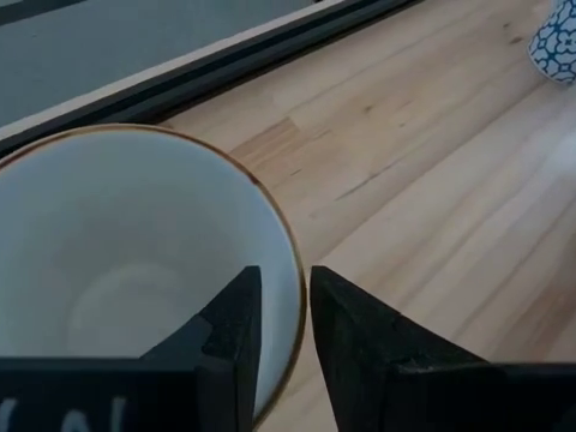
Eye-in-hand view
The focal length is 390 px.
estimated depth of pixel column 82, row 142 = 4.1 inches.
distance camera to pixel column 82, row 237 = 4.7 inches.
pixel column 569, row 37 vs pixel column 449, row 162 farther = Pixel column 569, row 37.
